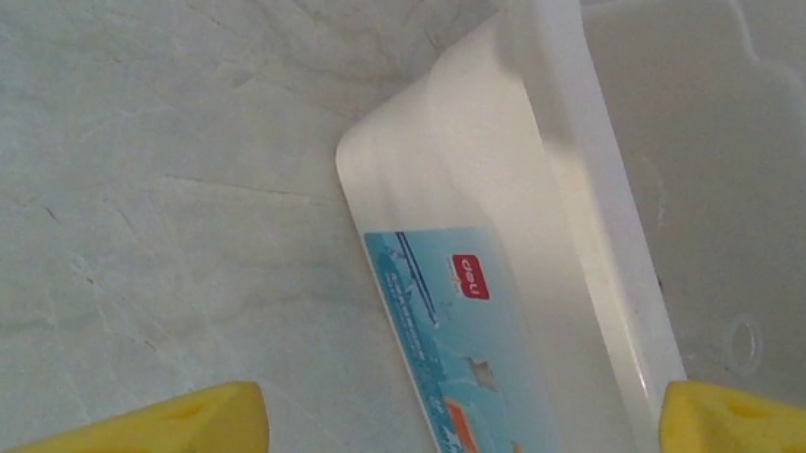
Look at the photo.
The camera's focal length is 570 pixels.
[INFO] distance, fingertips to the blue label at pixel (448, 296): 11.3 cm
